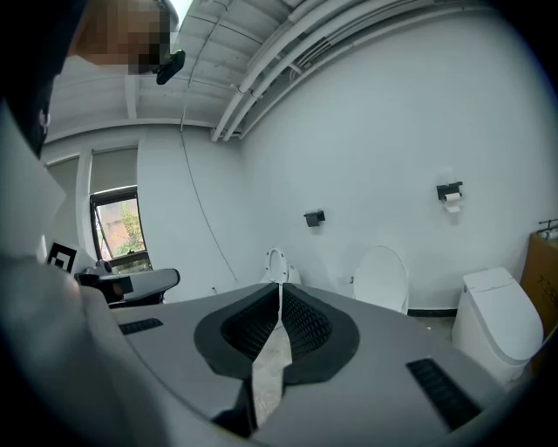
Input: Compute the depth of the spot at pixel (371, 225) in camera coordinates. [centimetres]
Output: 95.0 cm
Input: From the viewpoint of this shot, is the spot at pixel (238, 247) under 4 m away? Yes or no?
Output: yes
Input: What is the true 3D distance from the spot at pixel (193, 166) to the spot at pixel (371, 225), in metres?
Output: 2.187 m
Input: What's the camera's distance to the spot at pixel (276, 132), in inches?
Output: 57.8 in
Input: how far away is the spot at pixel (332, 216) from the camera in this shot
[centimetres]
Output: 119.7 cm
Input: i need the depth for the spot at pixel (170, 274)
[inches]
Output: 5.9 in
